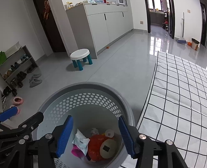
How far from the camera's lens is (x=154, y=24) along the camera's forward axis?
3.400m

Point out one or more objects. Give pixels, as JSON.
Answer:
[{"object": "black grid", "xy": [188, 98]}]

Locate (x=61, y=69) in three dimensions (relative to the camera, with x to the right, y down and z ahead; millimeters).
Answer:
(-642, -236, 1357)

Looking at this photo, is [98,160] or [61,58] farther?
[61,58]

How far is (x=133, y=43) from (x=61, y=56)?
4.839 ft

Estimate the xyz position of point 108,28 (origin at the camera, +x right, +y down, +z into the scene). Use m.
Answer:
(0.108, -0.952, 1.446)

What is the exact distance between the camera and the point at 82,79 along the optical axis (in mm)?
1074

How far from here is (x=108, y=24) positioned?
1.388m

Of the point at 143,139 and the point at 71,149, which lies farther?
the point at 71,149

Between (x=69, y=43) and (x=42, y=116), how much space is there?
1.557 metres

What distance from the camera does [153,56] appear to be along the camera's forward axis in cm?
128.7

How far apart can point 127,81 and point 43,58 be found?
2152 millimetres

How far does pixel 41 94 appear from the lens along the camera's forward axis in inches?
39.68

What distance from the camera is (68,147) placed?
313 millimetres

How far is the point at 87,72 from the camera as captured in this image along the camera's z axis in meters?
1.164

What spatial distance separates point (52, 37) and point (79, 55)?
1.367 m

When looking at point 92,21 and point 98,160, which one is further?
point 92,21

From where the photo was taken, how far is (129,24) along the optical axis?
2167 mm
